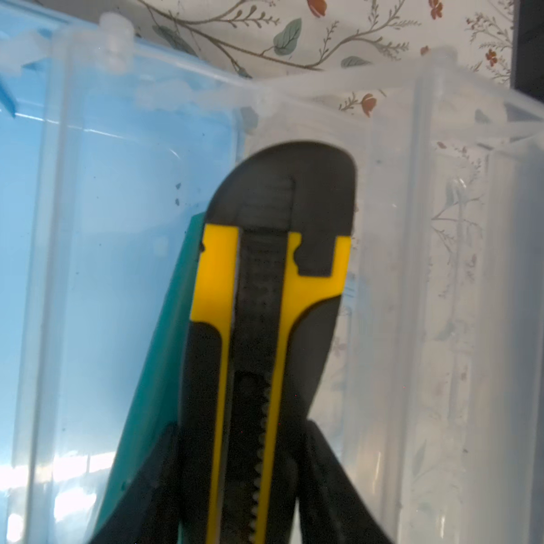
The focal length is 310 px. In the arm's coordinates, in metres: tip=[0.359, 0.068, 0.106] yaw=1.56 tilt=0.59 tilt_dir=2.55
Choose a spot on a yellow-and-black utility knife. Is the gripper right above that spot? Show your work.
Yellow-and-black utility knife: pixel (269, 282)
Spot straight below the gripper: (238, 439)
Gap right in the image ≈ -0.001 m
Gap up in the image ≈ 0.046 m
Image right, in the arm's axes = (cos(yaw), sin(yaw)) = (cos(1.56), sin(1.56)) = (0.011, 1.000)
Image up, in the arm's axes = (-sin(yaw), cos(yaw)) = (-1.000, 0.011)
Move = gap right × image right + gap up × image up = -0.001 × (0.011, 1.000) + 0.046 × (-1.000, 0.011) = (-0.046, 0.000) m
Target = tip + move = (0.359, 0.068) + (-0.046, 0.000) = (0.313, 0.068) m
Length of the move = √((-0.046)² + 0.000²) = 0.046 m
Lined up (within 0.02 m)? 0.046 ≥ 0.02, so no
